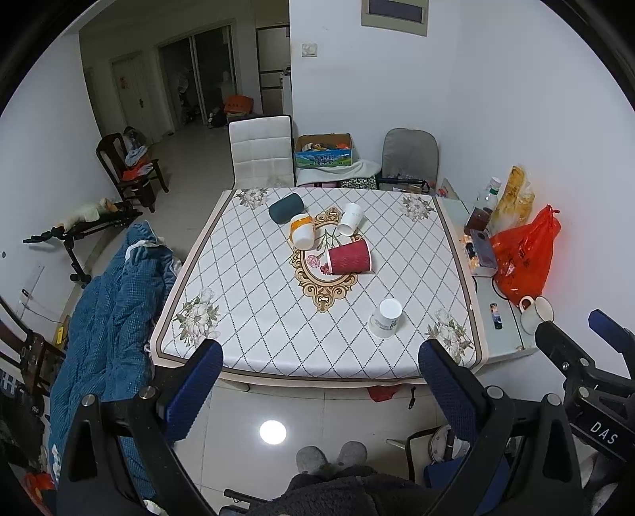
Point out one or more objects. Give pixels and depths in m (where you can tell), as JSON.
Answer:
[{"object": "dark teal cup", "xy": [286, 207], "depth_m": 0.779}, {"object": "blue blanket", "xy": [107, 318]}, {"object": "table", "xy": [246, 341], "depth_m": 0.550}, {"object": "dark red cup", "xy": [350, 257], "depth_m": 0.630}, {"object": "orange-banded cup", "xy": [301, 231], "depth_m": 0.695}, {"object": "white paper cup", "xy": [386, 324], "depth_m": 0.512}]

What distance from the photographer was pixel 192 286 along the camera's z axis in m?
0.65

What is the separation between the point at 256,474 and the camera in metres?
0.84

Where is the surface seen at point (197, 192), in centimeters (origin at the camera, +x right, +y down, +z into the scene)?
(-131.1, -83.3, 227.5)

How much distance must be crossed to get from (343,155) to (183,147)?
328.7 centimetres

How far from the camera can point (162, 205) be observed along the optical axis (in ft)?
7.07

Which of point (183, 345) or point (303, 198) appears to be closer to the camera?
point (183, 345)

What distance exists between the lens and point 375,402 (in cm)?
109.1

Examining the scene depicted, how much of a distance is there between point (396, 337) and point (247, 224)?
603 millimetres

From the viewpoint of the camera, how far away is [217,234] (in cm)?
78.4

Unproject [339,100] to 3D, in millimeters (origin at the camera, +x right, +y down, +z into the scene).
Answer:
(126, -1067, 1256)

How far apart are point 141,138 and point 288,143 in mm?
3230

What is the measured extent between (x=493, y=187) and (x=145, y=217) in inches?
111.24

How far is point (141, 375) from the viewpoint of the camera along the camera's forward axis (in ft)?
2.63

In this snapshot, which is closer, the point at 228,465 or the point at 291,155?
the point at 228,465

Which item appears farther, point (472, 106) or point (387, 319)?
point (472, 106)

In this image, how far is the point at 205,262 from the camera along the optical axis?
0.70m

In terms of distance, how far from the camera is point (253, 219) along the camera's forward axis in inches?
32.48
